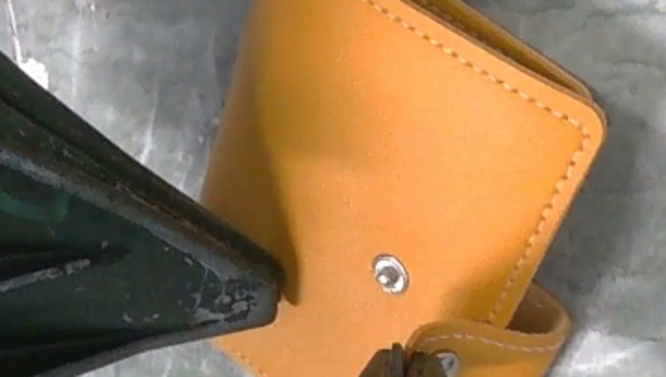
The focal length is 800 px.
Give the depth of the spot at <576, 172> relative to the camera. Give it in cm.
12.9 cm.
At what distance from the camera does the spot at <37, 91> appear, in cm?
15.7 cm.
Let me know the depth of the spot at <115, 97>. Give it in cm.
22.5 cm.
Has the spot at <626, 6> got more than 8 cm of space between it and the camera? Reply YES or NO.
YES.
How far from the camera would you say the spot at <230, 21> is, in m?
0.191 m.
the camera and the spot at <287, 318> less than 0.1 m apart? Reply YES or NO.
NO.
